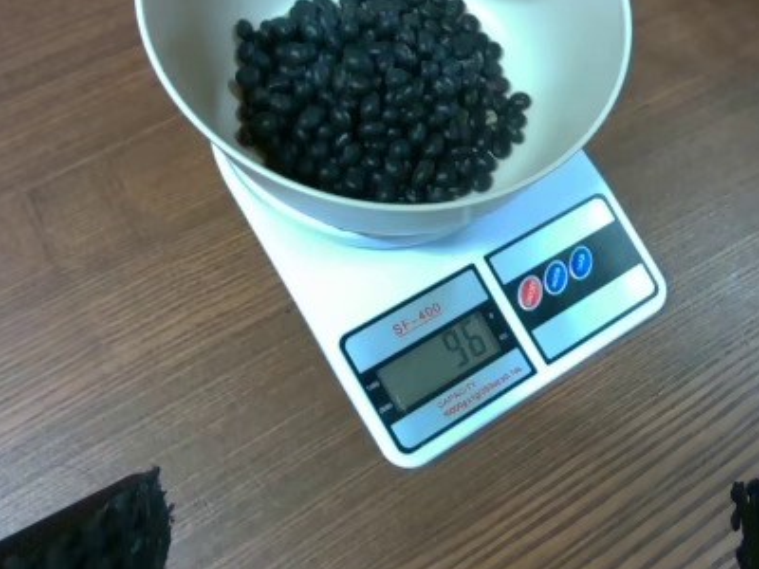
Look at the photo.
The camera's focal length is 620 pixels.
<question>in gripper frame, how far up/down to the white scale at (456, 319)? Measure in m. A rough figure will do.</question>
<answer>The gripper should go 0.05 m down.</answer>
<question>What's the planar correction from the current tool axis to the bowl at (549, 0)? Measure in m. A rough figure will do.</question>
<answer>Move the gripper 0.03 m right and 0.07 m up.</answer>
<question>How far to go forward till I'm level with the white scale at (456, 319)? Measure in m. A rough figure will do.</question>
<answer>Roughly 0.16 m ahead of the tips.</answer>
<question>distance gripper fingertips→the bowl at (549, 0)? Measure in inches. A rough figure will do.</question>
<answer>Around 9 in, I'd say.</answer>
